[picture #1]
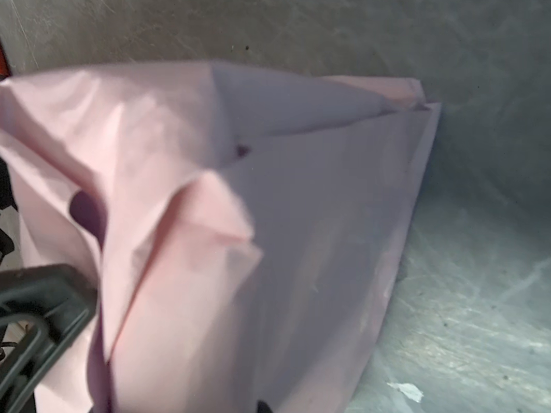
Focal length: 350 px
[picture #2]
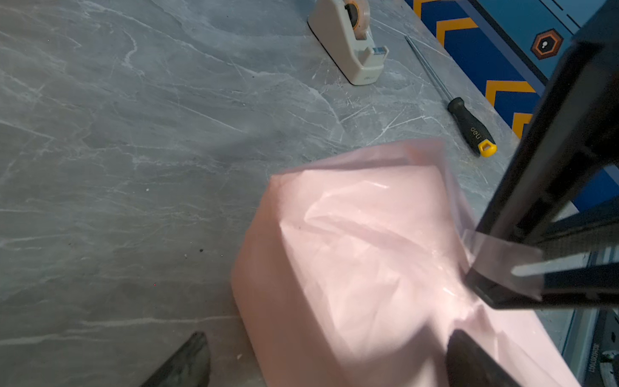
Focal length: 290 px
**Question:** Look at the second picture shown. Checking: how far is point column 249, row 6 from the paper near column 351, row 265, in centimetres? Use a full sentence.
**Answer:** Taking depth into account, point column 249, row 6 and the paper near column 351, row 265 are 35.9 cm apart.

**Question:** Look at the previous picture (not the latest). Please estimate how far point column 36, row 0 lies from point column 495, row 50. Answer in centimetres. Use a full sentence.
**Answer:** A string stretched from point column 36, row 0 to point column 495, row 50 would measure 37.4 cm.

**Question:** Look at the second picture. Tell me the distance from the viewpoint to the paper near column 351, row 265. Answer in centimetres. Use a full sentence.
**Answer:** The z-distance from the camera to the paper near column 351, row 265 is 9.5 cm.

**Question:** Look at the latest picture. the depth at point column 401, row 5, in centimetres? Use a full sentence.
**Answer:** The z-distance from the camera to point column 401, row 5 is 55.2 cm.

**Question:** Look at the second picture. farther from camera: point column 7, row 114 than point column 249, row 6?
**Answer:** No.

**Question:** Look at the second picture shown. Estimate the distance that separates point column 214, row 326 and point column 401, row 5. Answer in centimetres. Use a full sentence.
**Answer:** In the real scene, point column 214, row 326 and point column 401, row 5 are separated by 61.4 cm, point to point.

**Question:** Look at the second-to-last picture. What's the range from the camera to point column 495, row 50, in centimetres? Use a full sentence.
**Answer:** The camera is separated from point column 495, row 50 by 14.5 cm.

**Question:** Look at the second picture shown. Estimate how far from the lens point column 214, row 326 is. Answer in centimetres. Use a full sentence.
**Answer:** From where the picture was taken, point column 214, row 326 is about 19.0 cm away.

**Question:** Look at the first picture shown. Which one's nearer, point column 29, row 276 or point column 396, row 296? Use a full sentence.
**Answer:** Comparing point column 29, row 276 and point column 396, row 296, the smaller distance from the camera belongs to point column 29, row 276.

